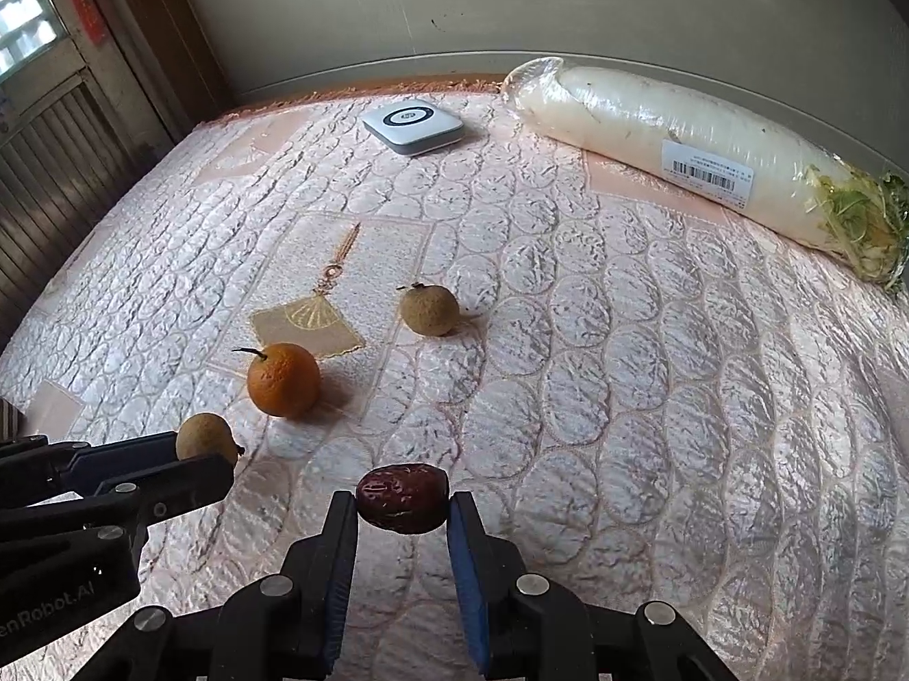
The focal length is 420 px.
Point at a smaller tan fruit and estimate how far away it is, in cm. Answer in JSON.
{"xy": [430, 309], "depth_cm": 17.7}
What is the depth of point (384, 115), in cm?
30.4
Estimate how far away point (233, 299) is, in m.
0.245
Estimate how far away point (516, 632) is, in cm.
6.9
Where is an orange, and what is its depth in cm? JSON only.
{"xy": [281, 377], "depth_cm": 16.7}
